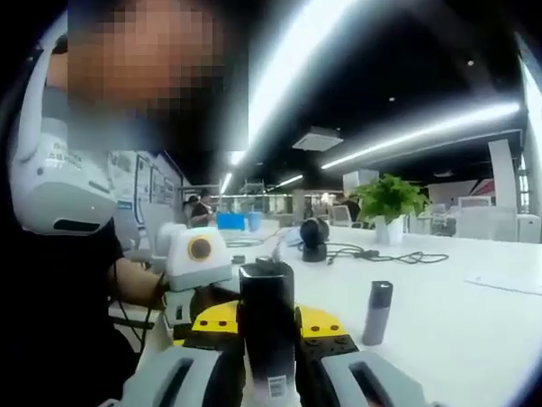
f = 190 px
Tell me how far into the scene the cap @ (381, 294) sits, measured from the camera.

By my estimate, the cap @ (381, 294) is 0.5 feet from the camera.

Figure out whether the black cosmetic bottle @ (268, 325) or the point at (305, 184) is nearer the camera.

Of the point at (305, 184) and the black cosmetic bottle @ (268, 325), the camera is closer to the black cosmetic bottle @ (268, 325).

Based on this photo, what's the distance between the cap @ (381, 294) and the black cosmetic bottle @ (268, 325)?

Measured in 3D, the distance from the cap @ (381, 294) to the black cosmetic bottle @ (268, 325) is 0.5 feet.

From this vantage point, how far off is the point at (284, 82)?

The range from the camera to the point at (284, 82) is 7.1 feet.

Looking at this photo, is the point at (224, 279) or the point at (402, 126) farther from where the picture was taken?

Of the two, the point at (224, 279) and the point at (402, 126), the farther is the point at (402, 126).

